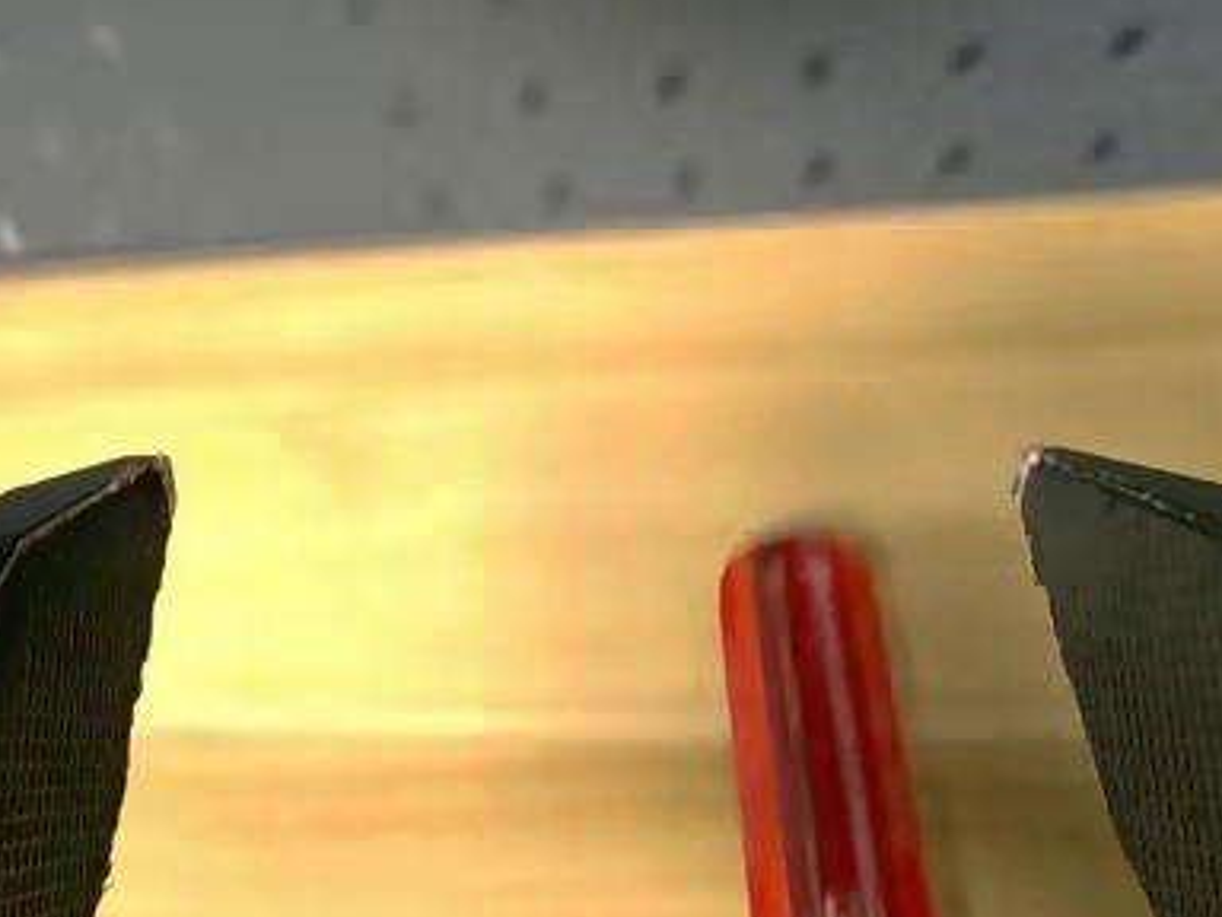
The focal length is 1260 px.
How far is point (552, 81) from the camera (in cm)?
23.9
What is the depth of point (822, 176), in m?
0.249
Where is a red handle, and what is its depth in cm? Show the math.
Pixel: (819, 800)
Edges: (744, 853), (921, 832)
Apparent size = sqrt((921 - 744)^2 + (853 - 832)^2) = 178 px
Physical size ≈ 2.5 cm
Distance = focal length * physical size / apparent size = 1260 * 2.5 / 178 = 17.7 cm
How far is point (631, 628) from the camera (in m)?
0.208
